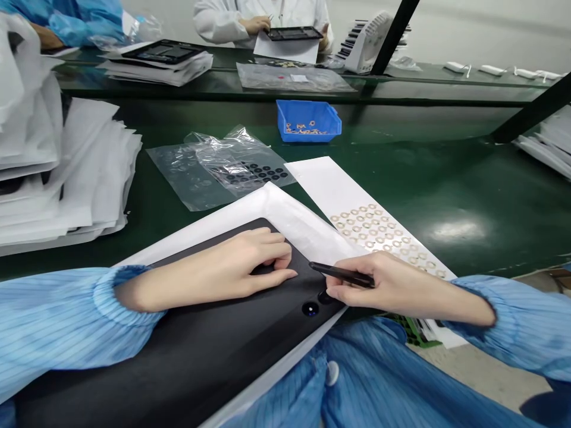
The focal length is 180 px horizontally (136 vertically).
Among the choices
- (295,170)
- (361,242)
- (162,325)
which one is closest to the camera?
(162,325)

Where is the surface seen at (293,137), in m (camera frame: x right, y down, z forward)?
(0.019, -0.221, 0.399)

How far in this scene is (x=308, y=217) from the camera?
9.17 inches

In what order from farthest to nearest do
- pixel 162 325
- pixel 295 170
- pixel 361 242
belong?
pixel 295 170, pixel 361 242, pixel 162 325

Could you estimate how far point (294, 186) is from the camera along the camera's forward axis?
1.027 feet

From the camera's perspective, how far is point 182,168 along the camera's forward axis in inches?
12.58

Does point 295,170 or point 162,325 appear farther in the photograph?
point 295,170

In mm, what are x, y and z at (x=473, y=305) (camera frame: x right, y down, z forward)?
(136, 88, 128)

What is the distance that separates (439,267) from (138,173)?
479 millimetres

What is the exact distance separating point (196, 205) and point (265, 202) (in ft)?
0.337

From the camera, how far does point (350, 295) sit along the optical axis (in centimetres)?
15.2

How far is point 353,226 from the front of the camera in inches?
10.57

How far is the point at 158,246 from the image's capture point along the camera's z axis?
209mm

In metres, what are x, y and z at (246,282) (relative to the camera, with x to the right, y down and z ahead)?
(-0.032, 0.074, 0.154)

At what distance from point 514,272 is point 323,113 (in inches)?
20.32

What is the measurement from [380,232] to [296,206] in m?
0.137

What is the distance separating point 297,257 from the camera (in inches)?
8.09

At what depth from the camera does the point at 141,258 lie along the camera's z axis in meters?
0.198

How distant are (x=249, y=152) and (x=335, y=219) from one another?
0.237m

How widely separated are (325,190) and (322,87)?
2.240 ft

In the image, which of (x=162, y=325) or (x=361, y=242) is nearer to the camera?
(x=162, y=325)

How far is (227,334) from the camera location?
15.8 centimetres
